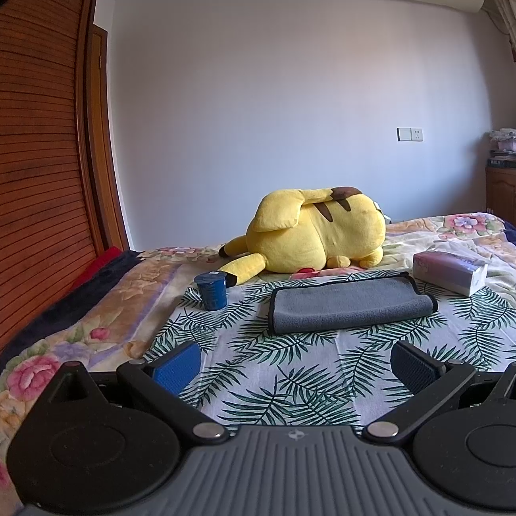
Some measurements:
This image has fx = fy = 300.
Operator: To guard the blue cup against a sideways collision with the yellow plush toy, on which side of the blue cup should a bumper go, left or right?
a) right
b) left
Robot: a)
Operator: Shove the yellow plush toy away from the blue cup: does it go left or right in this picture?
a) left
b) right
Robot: b)
